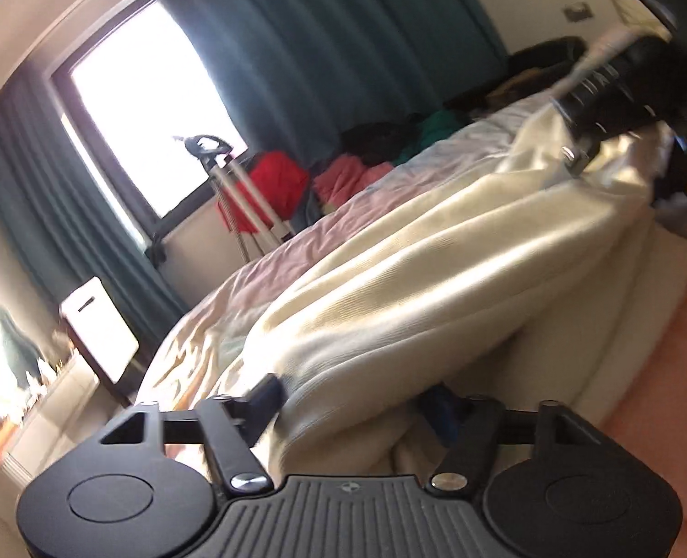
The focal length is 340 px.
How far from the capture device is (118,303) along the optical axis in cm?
153.8

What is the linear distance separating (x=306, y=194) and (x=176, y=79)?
1021mm

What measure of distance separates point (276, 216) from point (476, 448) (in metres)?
1.386

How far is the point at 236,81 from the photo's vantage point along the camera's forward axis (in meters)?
1.435

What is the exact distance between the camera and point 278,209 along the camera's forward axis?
1.394 m

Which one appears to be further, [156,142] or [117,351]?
[156,142]

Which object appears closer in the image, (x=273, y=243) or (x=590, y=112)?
(x=590, y=112)

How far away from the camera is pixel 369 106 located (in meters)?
1.667

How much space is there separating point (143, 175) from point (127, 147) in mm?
209

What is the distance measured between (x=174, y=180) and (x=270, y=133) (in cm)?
59.8

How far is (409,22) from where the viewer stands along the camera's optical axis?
1.554 meters

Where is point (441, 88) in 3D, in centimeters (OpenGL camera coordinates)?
(56.0, 111.5, -171.8)

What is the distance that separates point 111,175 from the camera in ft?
5.098

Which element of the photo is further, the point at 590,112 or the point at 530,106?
the point at 530,106

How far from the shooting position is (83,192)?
140.0 centimetres

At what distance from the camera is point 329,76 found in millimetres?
1565

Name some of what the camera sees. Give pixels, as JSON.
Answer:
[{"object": "window", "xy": [146, 106]}]

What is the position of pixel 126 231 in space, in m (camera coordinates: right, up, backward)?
(-1.174, 0.276, -1.575)
